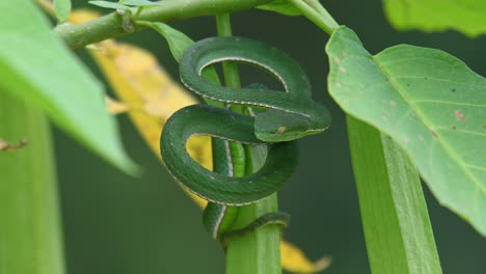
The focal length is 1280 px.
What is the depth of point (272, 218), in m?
0.567
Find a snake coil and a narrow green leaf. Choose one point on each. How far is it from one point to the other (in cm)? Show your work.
Snake coil: at (240, 127), depth ≈ 58.7 cm
Narrow green leaf: at (180, 46), depth ≈ 57.1 cm
Gap across the image ≈ 4.5 cm
Depth gap = 58.7 - 57.1 = 1.6 cm
Distance = sqrt(gap across the image^2 + depth gap^2) = sqrt(4.5^2 + 1.6^2) = 4.8 cm
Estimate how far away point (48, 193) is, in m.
0.628
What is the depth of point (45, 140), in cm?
63.4
